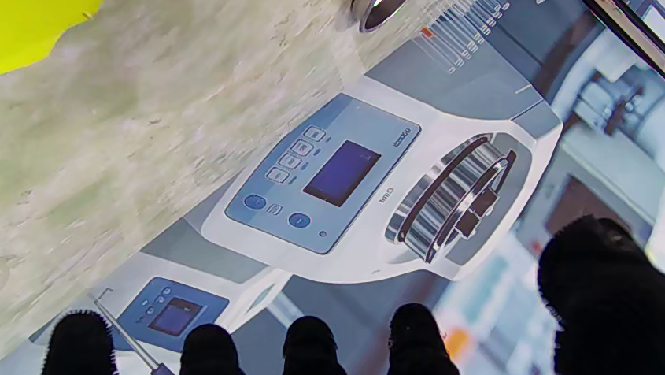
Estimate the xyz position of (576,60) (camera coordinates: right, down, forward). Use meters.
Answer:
(0.592, -0.308, 1.082)

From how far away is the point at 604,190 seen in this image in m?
0.918

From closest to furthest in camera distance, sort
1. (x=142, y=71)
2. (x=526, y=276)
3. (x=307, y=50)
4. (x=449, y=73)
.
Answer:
(x=142, y=71) < (x=307, y=50) < (x=526, y=276) < (x=449, y=73)

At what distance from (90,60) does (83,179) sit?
10.6 centimetres

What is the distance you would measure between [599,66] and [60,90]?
1.231 meters

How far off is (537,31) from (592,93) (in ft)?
0.649

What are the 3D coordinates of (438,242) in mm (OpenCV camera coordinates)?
(171, 89, 703)

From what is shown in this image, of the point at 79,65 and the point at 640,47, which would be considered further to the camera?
the point at 640,47

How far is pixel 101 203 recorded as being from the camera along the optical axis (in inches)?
12.47

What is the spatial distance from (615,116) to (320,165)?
78.4 cm

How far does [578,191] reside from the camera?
0.885 m

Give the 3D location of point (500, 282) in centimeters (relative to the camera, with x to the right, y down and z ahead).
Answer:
(27.4, 15.7, 71.2)

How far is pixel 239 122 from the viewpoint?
42.3 centimetres

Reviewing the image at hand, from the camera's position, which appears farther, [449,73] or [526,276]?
[449,73]

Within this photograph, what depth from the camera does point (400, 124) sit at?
78.9cm

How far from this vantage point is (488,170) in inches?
32.08

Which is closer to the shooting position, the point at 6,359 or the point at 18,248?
the point at 18,248

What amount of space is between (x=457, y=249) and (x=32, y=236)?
599 mm

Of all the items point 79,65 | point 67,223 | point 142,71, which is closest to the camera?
point 79,65

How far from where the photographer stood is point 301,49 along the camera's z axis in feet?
1.291

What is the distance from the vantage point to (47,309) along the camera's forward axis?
41.6cm

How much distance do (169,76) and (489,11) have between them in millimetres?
992

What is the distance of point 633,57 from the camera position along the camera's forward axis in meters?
1.160
